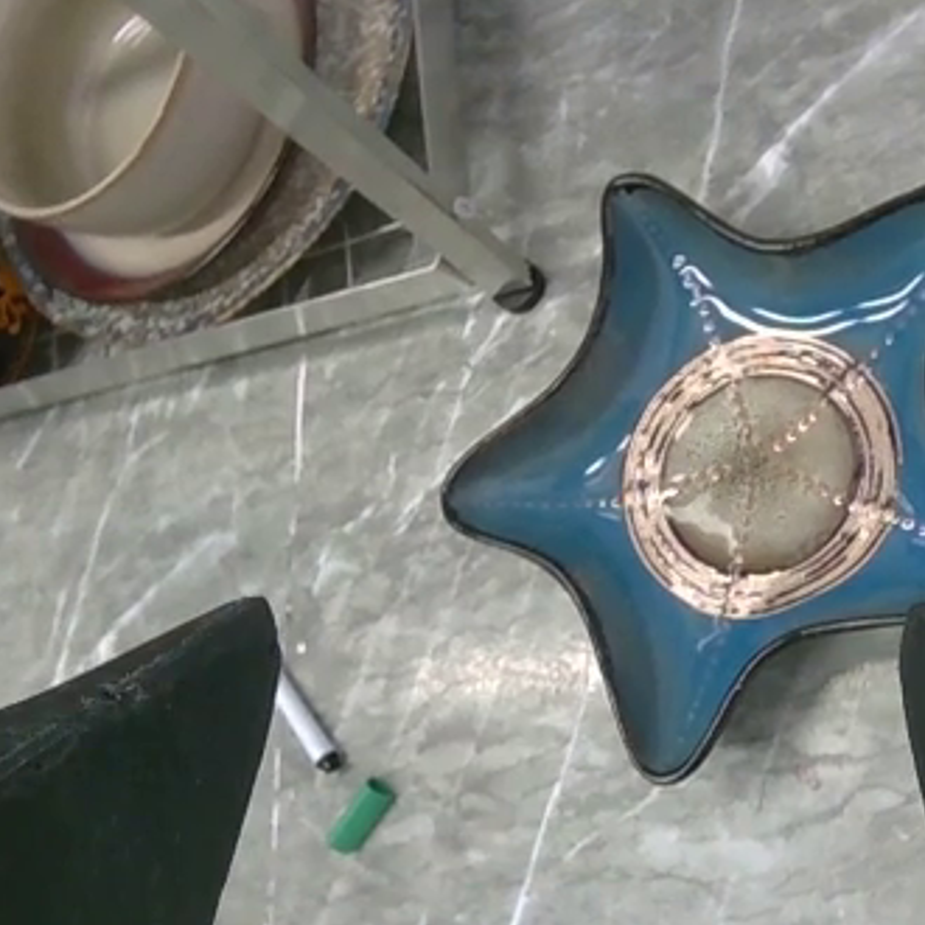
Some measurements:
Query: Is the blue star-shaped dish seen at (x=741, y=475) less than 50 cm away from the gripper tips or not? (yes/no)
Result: Yes
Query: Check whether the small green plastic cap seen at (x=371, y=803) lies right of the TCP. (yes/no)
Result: No
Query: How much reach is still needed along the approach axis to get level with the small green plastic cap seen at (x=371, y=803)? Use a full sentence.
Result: In the gripper's forward direction, the gap from the tips to the small green plastic cap seen at (x=371, y=803) measures 0.106 m.
